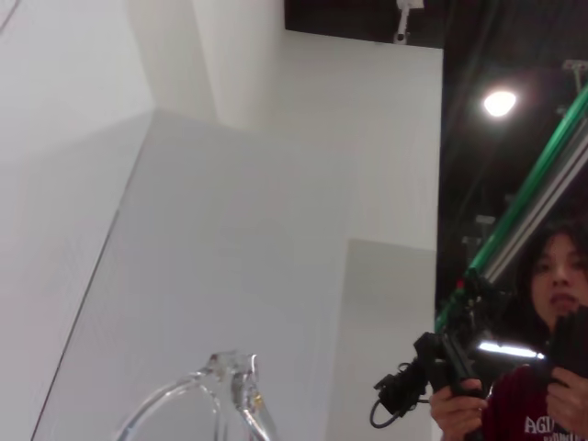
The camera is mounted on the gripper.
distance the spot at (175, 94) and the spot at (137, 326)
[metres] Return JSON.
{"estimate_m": 0.55}
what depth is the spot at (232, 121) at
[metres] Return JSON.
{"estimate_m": 1.72}
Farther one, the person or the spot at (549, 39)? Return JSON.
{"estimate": "spot at (549, 39)"}
